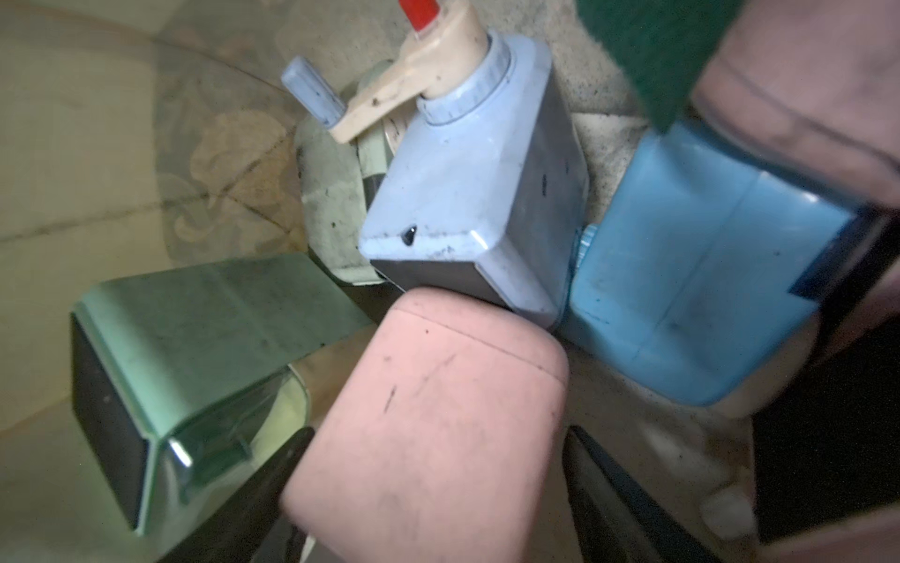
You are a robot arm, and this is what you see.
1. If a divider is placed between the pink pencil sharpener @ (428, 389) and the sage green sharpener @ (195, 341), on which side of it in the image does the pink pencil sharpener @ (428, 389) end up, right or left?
right
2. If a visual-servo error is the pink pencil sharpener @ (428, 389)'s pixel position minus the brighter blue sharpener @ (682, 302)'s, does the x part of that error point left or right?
left
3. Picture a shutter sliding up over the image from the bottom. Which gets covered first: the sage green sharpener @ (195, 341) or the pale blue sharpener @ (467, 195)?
the sage green sharpener
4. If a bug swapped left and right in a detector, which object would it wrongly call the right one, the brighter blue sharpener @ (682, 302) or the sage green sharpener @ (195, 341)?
the sage green sharpener
